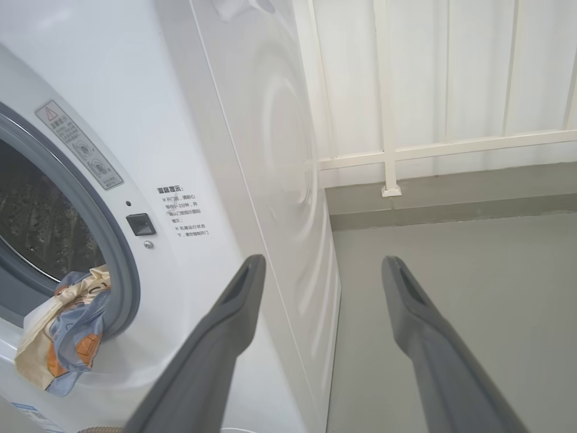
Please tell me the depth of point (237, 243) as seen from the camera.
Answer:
Somewhere near 26.7 cm.
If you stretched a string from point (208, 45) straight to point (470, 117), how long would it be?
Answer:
Around 108.3 cm, point to point.
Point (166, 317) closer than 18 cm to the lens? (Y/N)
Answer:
N
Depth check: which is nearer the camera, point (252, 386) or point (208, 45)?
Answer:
Point (208, 45) is in front.
